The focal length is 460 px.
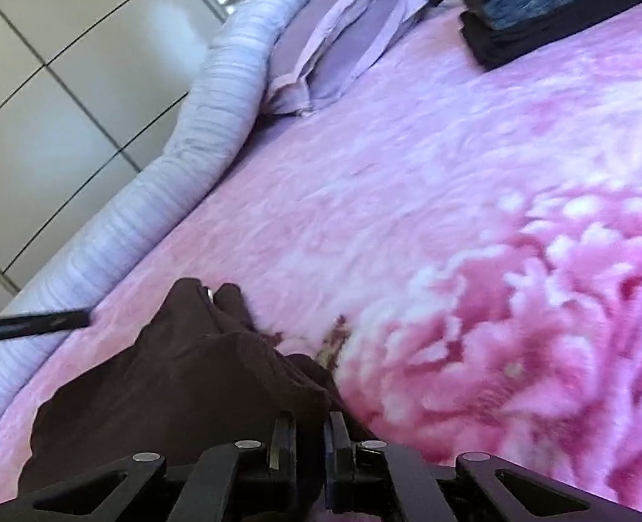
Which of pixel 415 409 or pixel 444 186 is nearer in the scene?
pixel 415 409

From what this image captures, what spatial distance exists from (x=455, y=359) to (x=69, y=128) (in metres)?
1.824

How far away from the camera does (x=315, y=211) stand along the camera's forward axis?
0.427 meters

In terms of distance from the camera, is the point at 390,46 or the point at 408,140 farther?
the point at 390,46

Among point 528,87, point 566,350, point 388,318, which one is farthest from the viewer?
point 528,87

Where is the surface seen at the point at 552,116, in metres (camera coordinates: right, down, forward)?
(0.161, -0.104, 0.281)

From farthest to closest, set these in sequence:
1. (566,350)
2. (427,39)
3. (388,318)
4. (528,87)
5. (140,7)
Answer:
1. (140,7)
2. (427,39)
3. (528,87)
4. (388,318)
5. (566,350)

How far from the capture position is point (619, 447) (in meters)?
0.108

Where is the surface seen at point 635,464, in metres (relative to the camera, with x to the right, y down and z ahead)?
(0.092, 0.055, 0.100)

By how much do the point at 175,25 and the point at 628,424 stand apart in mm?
1869

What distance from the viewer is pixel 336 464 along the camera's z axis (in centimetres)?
9.2

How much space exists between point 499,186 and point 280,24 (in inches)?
26.34

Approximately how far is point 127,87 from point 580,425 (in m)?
1.844

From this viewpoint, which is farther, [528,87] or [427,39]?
[427,39]

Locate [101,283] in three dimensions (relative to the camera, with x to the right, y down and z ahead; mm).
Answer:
(-401, 34, 775)

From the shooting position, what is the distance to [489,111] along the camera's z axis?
0.351 m

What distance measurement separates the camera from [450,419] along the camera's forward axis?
159 mm

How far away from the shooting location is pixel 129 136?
1668mm

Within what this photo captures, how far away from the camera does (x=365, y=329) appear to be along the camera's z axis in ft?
0.788

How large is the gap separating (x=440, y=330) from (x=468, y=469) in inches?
4.81

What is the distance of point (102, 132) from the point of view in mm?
1620

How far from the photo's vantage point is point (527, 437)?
132 mm

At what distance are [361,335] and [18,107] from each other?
183.1 cm
